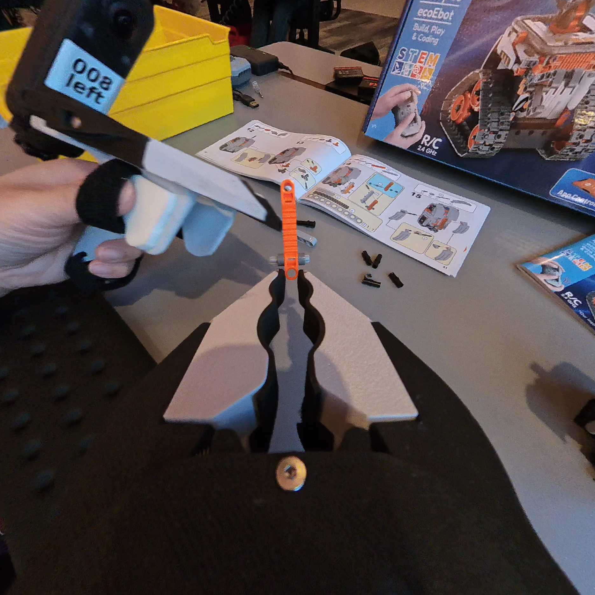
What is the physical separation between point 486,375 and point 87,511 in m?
0.23

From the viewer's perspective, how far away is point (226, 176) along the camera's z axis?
0.13 metres

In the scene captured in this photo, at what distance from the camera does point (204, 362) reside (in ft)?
0.26

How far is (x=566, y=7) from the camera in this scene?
21.6cm

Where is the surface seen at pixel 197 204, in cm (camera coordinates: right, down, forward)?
(-7.1, -6.7, 18.3)

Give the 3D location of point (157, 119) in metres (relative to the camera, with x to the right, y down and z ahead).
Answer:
(-0.198, -0.252, 0.358)

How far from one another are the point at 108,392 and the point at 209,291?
0.10 metres

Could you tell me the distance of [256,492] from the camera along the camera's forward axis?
0.05 m

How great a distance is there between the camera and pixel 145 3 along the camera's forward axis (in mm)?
156

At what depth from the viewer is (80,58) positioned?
15.4cm

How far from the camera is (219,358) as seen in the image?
0.264 feet

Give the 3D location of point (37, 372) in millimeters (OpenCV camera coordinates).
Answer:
(-176, 51, 174)

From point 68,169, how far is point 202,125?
0.32m

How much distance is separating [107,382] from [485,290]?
0.31 meters

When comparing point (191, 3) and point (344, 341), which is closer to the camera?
point (344, 341)

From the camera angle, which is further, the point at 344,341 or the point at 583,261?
the point at 583,261

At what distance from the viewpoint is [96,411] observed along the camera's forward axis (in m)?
0.16

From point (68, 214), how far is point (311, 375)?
0.16 m

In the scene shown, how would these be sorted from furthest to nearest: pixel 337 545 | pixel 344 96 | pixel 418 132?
1. pixel 344 96
2. pixel 418 132
3. pixel 337 545

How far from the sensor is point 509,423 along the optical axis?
0.18m

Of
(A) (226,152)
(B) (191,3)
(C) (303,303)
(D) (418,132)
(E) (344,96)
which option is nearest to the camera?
(C) (303,303)

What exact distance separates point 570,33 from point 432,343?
11.57 inches

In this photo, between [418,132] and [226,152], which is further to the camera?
[226,152]
